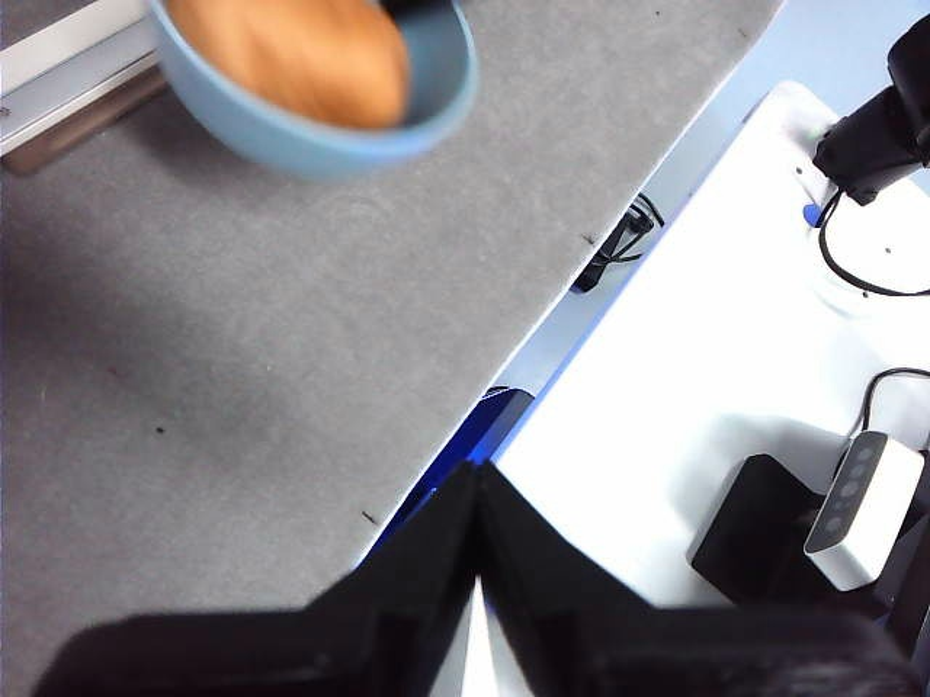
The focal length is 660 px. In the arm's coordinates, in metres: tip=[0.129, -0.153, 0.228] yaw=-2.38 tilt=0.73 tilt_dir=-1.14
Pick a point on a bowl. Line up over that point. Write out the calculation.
Bowl: pixel (320, 137)
Spot straight below the gripper: (355, 548)
Error right in the image ≈ -0.033 m
Error up in the image ≈ 0.142 m
Image right, in the arm's axes = (cos(yaw), sin(yaw)) = (cos(-2.38), sin(-2.38)) = (-0.724, -0.690)
Image up, in the arm's axes = (-sin(yaw), cos(yaw)) = (0.690, -0.724)
Move = error right × image right + error up × image up = -0.033 × (-0.724, -0.690) + 0.142 × (0.690, -0.724) = (0.122, -0.080) m
Target = tip + move = (0.129, -0.153) + (0.122, -0.080) = (0.251, -0.233) m
Length of the move = √(0.122² + (-0.080)²) = 0.146 m
Lined up before the move (within 0.02 m)? 0.146 ≥ 0.02, so no
